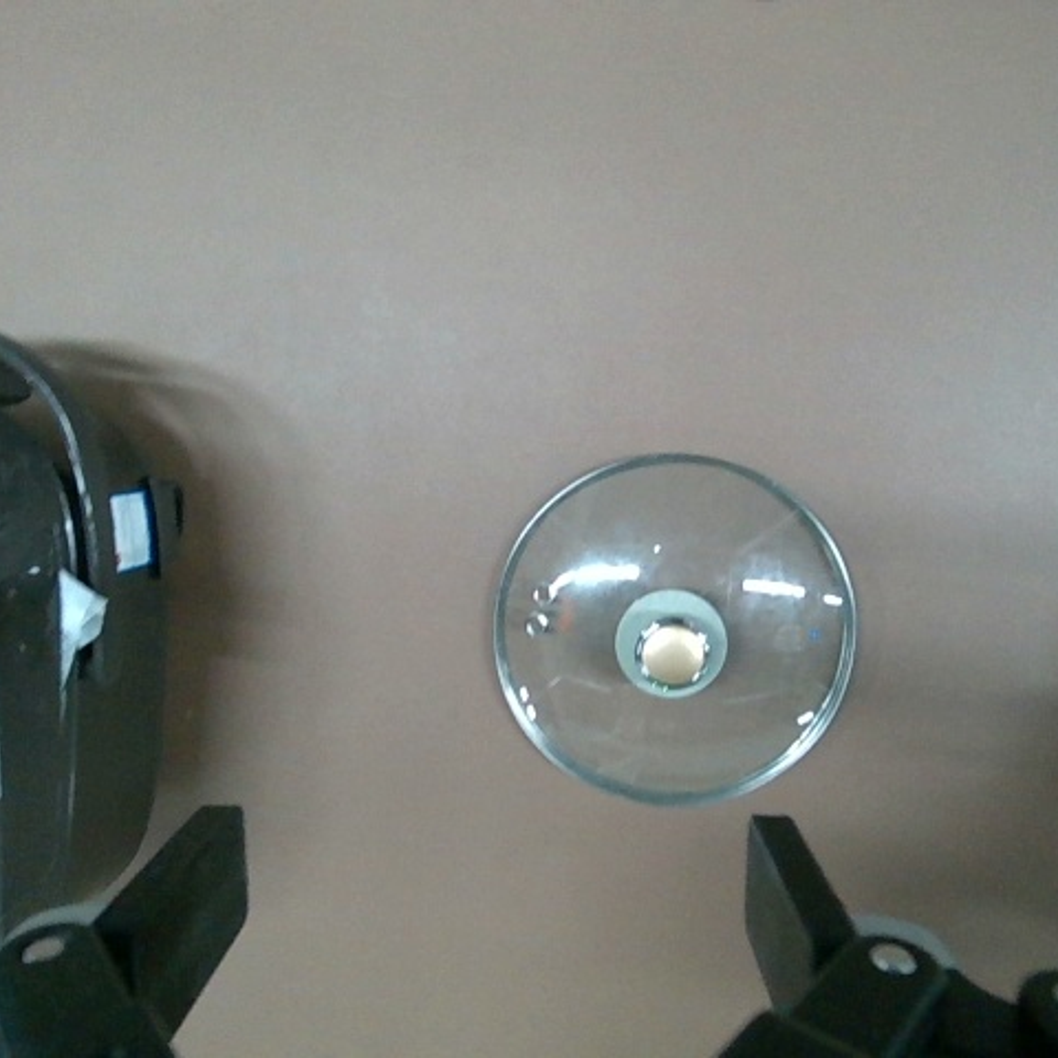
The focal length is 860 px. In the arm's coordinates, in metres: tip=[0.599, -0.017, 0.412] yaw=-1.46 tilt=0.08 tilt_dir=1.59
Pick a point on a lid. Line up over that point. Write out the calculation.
Lid: pixel (679, 627)
Going straight down, the gripper lands at: (587, 580)
Offset right in the picture ≈ 0.058 m
Offset up in the picture ≈ -0.022 m
Picture right, in the arm's axes = (cos(yaw), sin(yaw)) = (cos(-1.46), sin(-1.46)) = (0.111, -0.994)
Picture up, in the arm's axes = (-sin(yaw), cos(yaw)) = (0.994, 0.111)
Move = offset right × picture right + offset up × picture up = 0.058 × (0.111, -0.994) + (-0.022) × (0.994, 0.111) = (-0.015, -0.060) m
New position = tip + move = (0.599, -0.017) + (-0.015, -0.060) = (0.584, -0.077) m
Distance to move = √((-0.015)² + (-0.060)²) = 0.062 m
Lined up before moving (within 0.02 m)? 0.062 ≥ 0.02, so no
